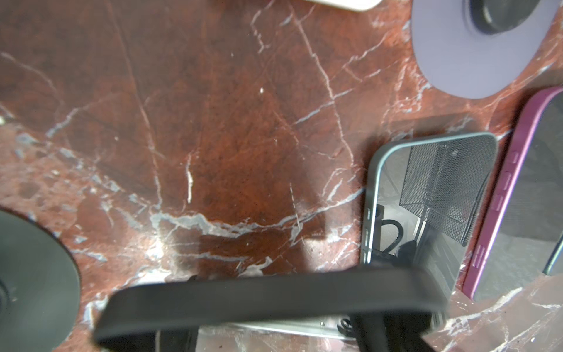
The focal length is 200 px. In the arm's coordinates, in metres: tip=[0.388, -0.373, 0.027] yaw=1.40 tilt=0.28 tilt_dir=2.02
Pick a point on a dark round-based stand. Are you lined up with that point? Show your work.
Dark round-based stand: at (45, 303)
Spot straight below the gripper: (272, 266)
Gap right in the image ≈ -0.101 m
Gap up in the image ≈ 0.001 m
Image right, in the arm's axes = (cos(yaw), sin(yaw)) = (cos(1.40), sin(1.40)) = (0.170, 0.985)
Image up, in the arm's axes = (-sin(yaw), cos(yaw)) = (-0.985, 0.170)
Move = gap right × image right + gap up × image up = -0.101 × (0.170, 0.985) + 0.001 × (-0.985, 0.170) = (-0.018, -0.099) m
Target = tip + move = (0.388, -0.373) + (-0.018, -0.099) = (0.370, -0.472) m
Distance to move = √((-0.018)² + (-0.099)²) = 0.101 m
Lined up (within 0.02 m)? 0.101 ≥ 0.02, so no
